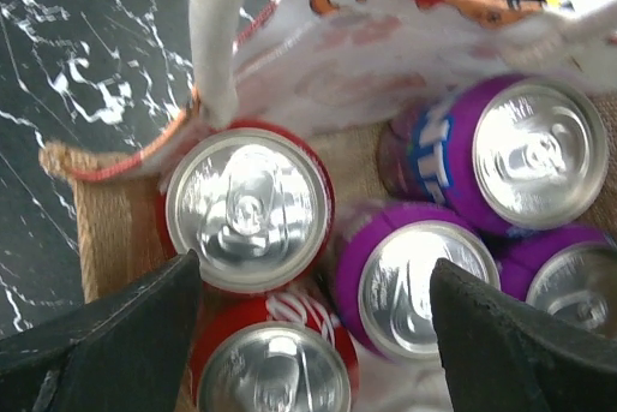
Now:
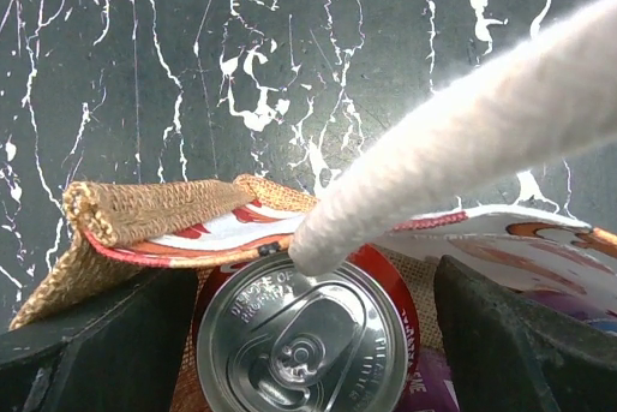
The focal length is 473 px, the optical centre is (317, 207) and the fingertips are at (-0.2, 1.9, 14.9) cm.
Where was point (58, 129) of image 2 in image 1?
out of view
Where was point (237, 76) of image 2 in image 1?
[72, 88]
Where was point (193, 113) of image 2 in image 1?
[58, 139]
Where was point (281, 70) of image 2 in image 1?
[105, 62]
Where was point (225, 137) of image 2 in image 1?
[96, 143]
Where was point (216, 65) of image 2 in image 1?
[49, 89]
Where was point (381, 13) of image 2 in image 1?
out of view
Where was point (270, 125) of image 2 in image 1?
[126, 111]
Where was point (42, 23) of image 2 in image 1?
out of view
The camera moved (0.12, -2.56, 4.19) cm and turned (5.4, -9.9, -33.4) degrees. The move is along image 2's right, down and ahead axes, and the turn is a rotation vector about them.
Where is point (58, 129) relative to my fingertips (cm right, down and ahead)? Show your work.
Match in image 1: out of view, so can't triangulate
Estimated depth ≈ 24.3 cm
Right of the camera ≈ -13.5 cm
Down from the camera ≈ -4.1 cm
From the fingertips = (right, down, depth) - fingertips = (-13.5, -4.1, 24.3) - (-0.2, 1.9, 14.9) = (-13.3, -6.0, 9.4) cm
Between the fingers? no
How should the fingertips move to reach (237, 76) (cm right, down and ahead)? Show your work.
Match in image 1: (72, 88)
Lens distortion: small, but there's too little parallax to triangulate reliably
Estimated depth ≈ 23.6 cm
Right of the camera = (x - centre x) * depth / focal length = (237 - 317) * 23.6 / 473 = -4.0 cm
Down from the camera = (y - centre y) * depth / focal length = (76 - 207) * 23.6 / 473 = -6.5 cm
From the fingertips = (right, down, depth) - fingertips = (-4.0, -6.5, 23.6) - (-0.2, 1.9, 14.9) = (-3.8, -8.4, 8.7) cm
Between the fingers? no
